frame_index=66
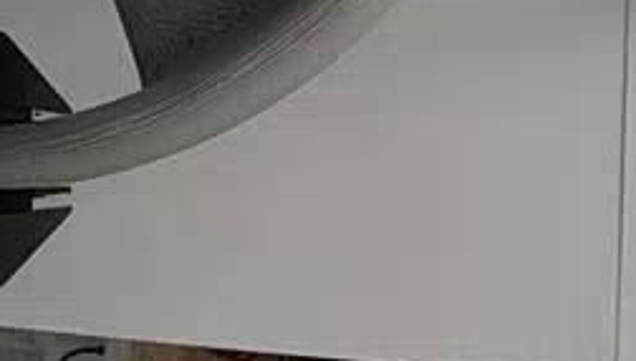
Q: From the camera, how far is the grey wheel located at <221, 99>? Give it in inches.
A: Around 4.3 inches.
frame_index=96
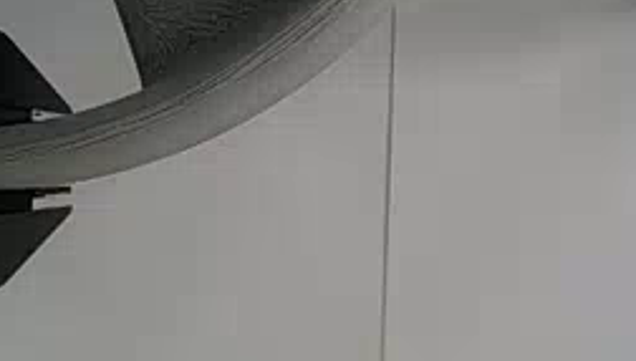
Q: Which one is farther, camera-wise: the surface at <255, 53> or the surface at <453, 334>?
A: The surface at <453, 334>.
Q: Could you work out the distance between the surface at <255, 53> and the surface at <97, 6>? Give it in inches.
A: Around 12.0 inches.
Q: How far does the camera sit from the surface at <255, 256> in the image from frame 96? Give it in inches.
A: Around 14.1 inches.
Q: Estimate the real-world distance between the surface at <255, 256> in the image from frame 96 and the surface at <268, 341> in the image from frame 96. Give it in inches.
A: Around 2.2 inches.
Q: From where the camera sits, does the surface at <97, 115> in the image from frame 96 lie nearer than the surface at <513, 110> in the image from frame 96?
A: Yes.
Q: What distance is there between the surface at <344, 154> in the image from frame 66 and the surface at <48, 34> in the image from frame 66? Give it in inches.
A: Around 9.7 inches.
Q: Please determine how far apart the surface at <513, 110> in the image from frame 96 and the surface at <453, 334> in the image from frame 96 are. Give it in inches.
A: Around 5.7 inches.
